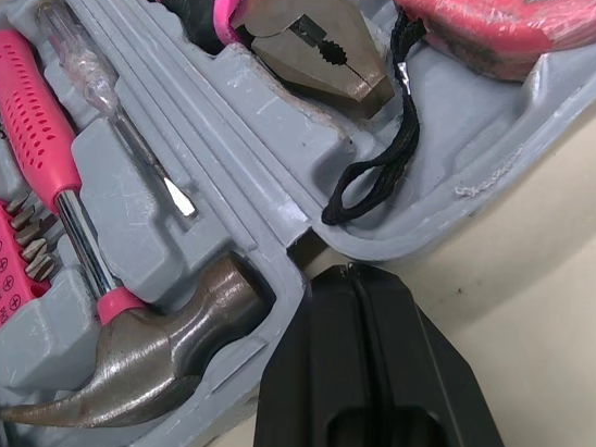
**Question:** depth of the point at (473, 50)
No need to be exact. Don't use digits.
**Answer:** nine centimetres

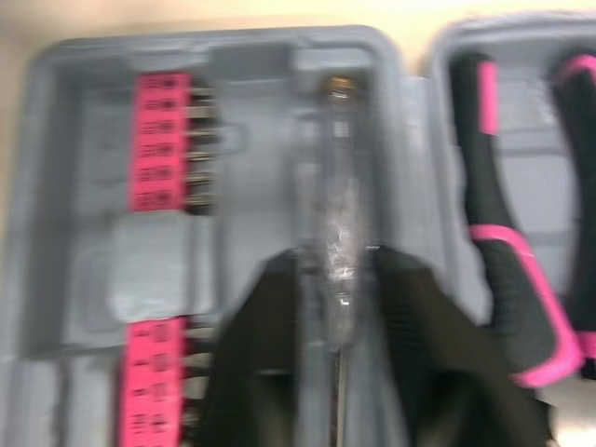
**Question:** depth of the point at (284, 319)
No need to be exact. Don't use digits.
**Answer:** seven centimetres

